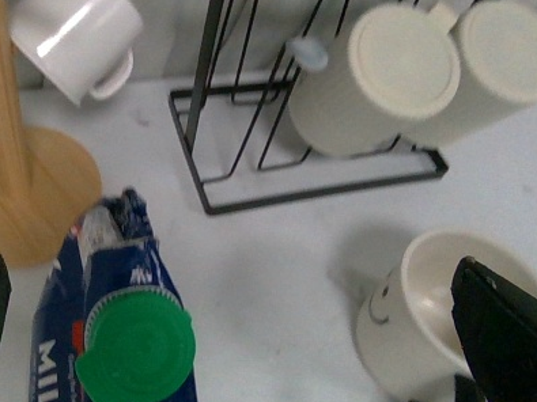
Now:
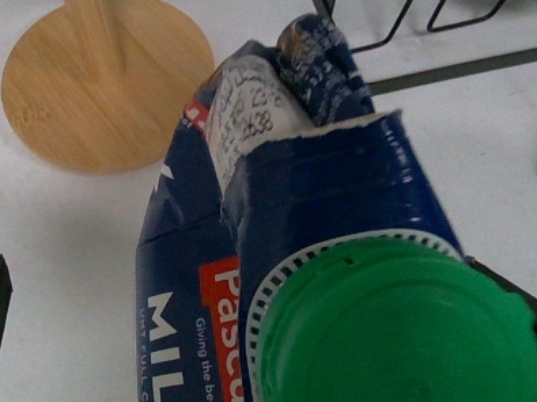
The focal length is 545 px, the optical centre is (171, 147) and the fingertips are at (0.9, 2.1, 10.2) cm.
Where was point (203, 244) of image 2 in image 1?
[75, 309]
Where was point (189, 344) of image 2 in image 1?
[64, 372]
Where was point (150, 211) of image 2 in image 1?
[44, 291]
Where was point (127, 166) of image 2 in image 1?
[27, 262]
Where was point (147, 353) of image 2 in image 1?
[36, 381]
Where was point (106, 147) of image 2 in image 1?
[11, 247]
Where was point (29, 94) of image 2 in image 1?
out of view
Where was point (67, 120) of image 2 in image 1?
out of view
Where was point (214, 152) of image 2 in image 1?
[81, 253]
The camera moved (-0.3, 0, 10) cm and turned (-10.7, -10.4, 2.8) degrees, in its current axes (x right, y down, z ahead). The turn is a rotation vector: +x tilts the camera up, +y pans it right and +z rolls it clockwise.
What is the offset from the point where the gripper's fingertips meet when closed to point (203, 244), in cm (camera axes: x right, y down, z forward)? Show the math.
Same point in image 1: (75, 309)
Lens distortion: small
Without the rotation = (75, 309) rotated by (10.7, 10.4, -2.8) degrees = (182, 203)
Disparity in y = 203 - 244 = -41 px
Pixels from centre = 203 - 147 = 56 px
Depth = (focal length × move down - pixels from centre × move ahead) / disparity = (545 × 0 - 56 × 10) / (-41) = (0 - 560) / (-41) = -560 / (-41) = 13.7 cm
Right of the camera = (x - centre x) × depth / focal length = (203 - 171) × 13.7 / 545 = 0.8 cm
Down from the camera = (y - centre y) × depth / focal length = (244 - 147) × 13.7 / 545 = 2.4 cm
From the fingertips = (right, down, depth) - fingertips = (0.8, 2.4, 13.7) - (0.9, 2.1, 10.2) = (-0.1, 0.3, 3.5) cm
Between the fingers? no
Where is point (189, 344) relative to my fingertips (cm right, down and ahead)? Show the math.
Same point in image 1: (64, 372)
Lens distortion: small
Without the rotation = (64, 372) rotated by (10.7, 10.4, -2.8) degrees = (175, 260)
Disparity in y = 260 - 344 = -84 px
Pixels from centre = 260 - 147 = 113 px
Depth = (focal length × move down - pixels from centre × move ahead) / disparity = (545 × 0 - 113 × 10) / (-84) = (0 - 1130) / (-84) = -1130 / (-84) = 13.5 cm
Right of the camera = (x - centre x) × depth / focal length = (189 - 171) × 13.5 / 545 = 0.4 cm
Down from the camera = (y - centre y) × depth / focal length = (344 - 147) × 13.5 / 545 = 4.9 cm
From the fingertips = (right, down, depth) - fingertips = (0.4, 4.9, 13.5) - (0.9, 2.1, 10.2) = (-0.5, 2.8, 3.3) cm
Between the fingers? no
